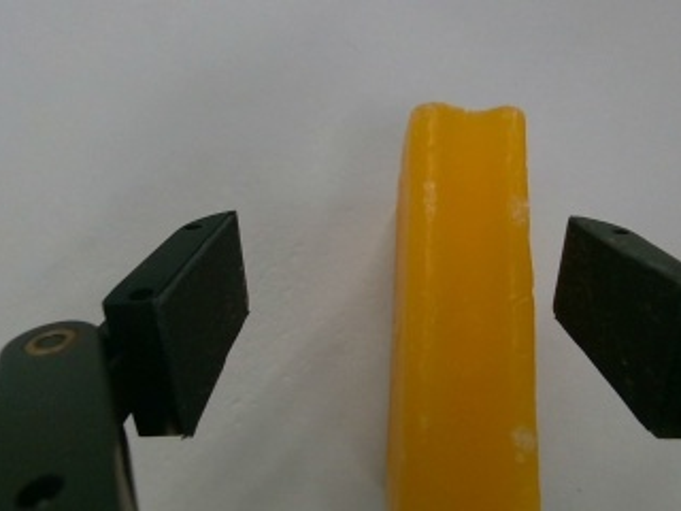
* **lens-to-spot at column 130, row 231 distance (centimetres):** 18
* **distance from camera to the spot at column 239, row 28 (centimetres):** 20
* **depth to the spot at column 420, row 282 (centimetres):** 10
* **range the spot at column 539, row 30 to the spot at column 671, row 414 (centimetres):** 17
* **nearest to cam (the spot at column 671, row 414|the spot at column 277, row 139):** spot at column 671, row 414
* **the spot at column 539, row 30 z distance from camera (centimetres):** 19
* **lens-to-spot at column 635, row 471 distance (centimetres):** 15
